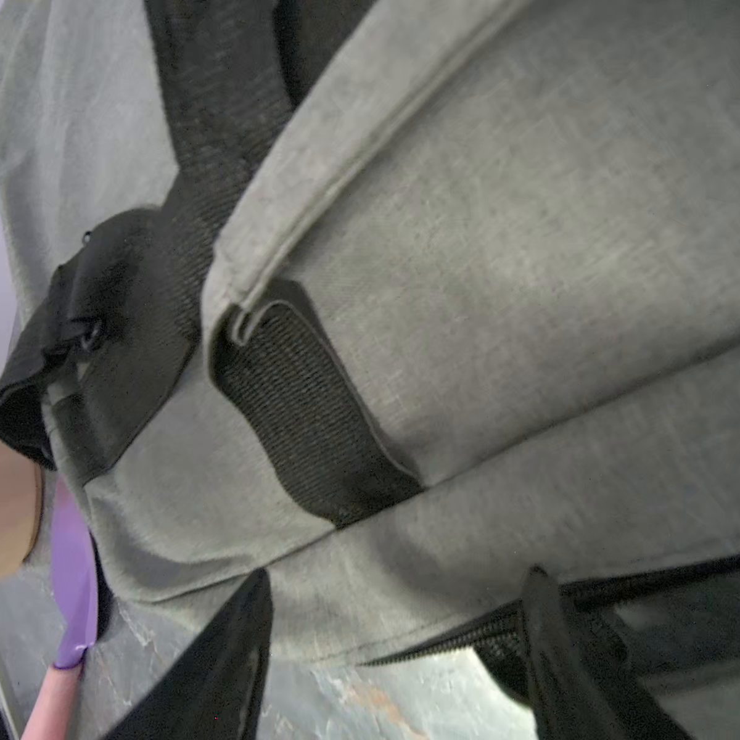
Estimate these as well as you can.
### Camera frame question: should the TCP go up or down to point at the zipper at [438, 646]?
down

